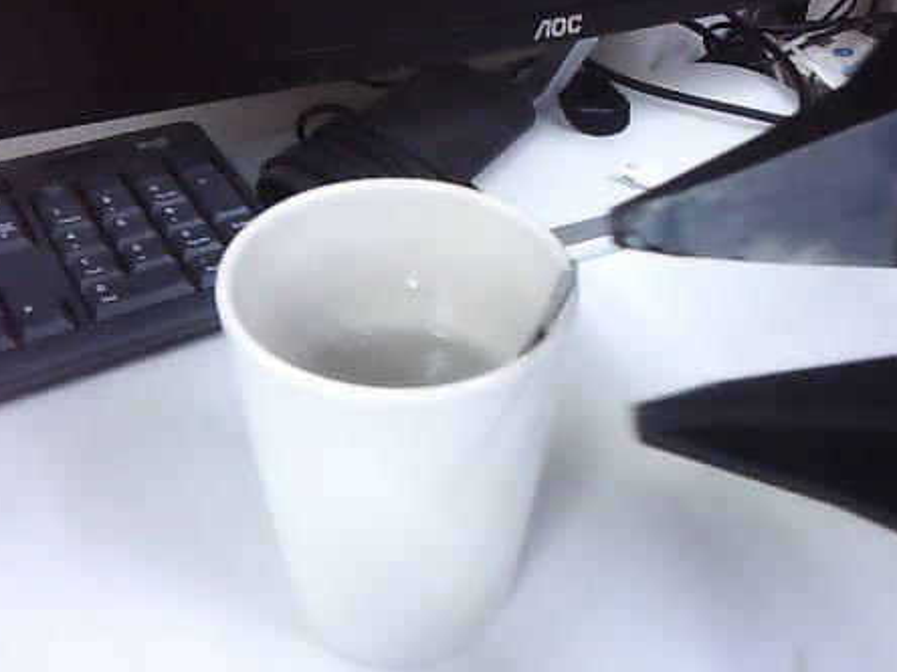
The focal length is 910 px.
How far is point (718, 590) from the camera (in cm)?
30.5
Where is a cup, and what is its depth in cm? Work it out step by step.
Location: (380, 301)
Endpoints: (367, 180), (478, 629)
Span in the image = √((478 - 367)² + (629 - 180)²) = 463 px
True span ≈ 13.3 cm
Depth = focal length × true span / span in the image = 910 × 13.3 / 463 = 26.1 cm
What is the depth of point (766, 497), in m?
0.336
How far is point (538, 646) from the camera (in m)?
0.282
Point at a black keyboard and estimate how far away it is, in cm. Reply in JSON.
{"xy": [57, 265], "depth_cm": 34.0}
